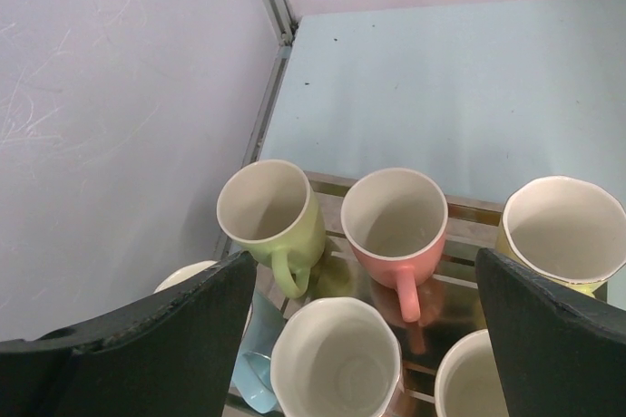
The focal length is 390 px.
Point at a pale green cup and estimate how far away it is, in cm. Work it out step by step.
Pixel: (269, 213)
Opposite edges: (235, 173), (319, 259)
Apparent size = sqrt((319 - 235)^2 + (259 - 173)^2) = 120 px
Real size ≈ 10.8 cm
Distance from the camera = focal length * real size / apparent size = 390 * 10.8 / 120 = 35.1 cm
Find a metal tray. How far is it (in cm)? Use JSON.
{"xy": [451, 308], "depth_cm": 35.7}
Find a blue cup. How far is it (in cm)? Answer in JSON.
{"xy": [250, 377], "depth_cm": 25.2}
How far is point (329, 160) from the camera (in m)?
0.467
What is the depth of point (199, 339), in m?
0.101
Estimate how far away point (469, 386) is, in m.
0.321
